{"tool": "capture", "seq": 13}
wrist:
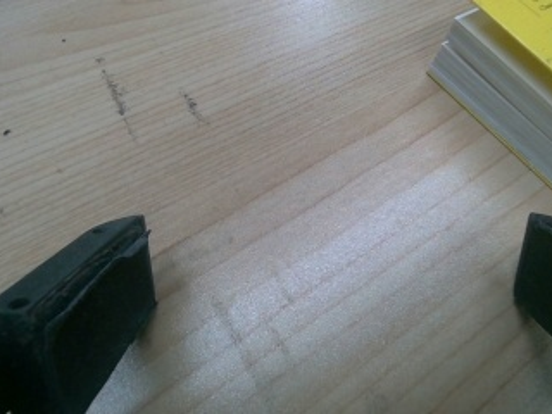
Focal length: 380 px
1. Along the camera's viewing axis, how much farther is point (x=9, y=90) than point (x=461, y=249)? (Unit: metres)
0.033
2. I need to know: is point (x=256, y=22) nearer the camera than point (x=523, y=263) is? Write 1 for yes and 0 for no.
0
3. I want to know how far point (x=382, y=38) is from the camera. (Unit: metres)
0.136
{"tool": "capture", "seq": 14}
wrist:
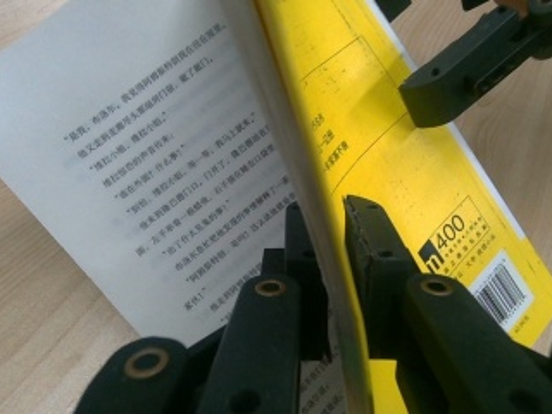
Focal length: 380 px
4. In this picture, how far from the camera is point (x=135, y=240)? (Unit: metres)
0.110
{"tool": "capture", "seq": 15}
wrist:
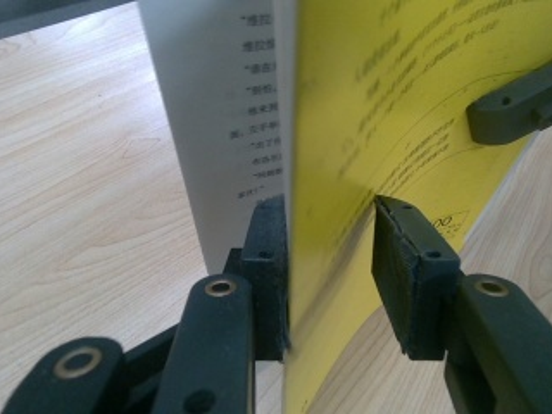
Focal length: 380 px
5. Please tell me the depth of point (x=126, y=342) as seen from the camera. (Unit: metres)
0.202
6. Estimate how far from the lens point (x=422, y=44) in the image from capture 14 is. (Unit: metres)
0.308
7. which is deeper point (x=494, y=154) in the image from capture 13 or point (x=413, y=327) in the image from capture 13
point (x=494, y=154) in the image from capture 13
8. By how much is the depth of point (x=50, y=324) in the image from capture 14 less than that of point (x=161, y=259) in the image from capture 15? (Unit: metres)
0.077
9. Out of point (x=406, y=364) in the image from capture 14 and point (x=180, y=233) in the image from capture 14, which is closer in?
point (x=406, y=364) in the image from capture 14
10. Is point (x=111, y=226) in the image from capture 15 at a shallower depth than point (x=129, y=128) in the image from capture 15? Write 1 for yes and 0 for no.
1
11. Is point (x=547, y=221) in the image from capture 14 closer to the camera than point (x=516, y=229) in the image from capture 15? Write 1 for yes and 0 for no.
1
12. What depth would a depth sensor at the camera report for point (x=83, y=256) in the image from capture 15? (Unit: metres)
0.229
